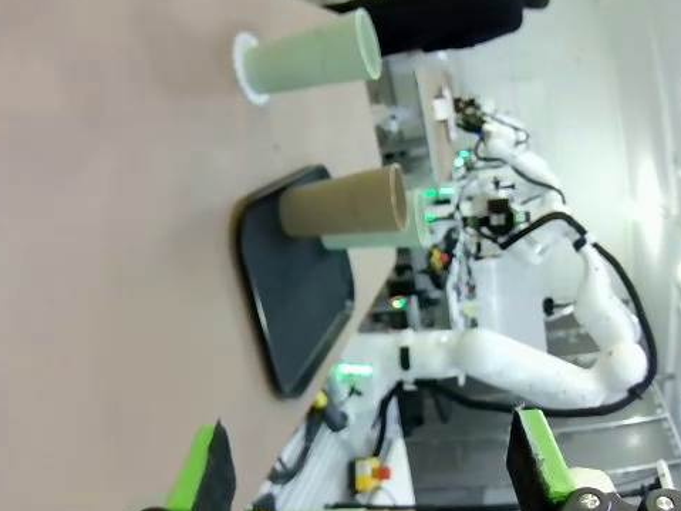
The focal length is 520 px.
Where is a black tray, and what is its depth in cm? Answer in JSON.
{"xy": [300, 288], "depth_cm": 72.7}
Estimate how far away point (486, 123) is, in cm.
256.6
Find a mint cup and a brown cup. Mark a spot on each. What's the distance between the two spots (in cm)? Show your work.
Mint cup: pixel (341, 50), depth: about 58.0 cm
Brown cup: pixel (360, 202), depth: about 63.4 cm
Gap in the image plane: about 17.8 cm
Depth gap = 63.4 - 58.0 = 5.4 cm
Straight-line distance = sqrt(gap in the image plane^2 + depth gap^2) = sqrt(17.8^2 + 5.4^2) = 18.6 cm
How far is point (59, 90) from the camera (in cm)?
34.5
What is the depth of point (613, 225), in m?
5.11
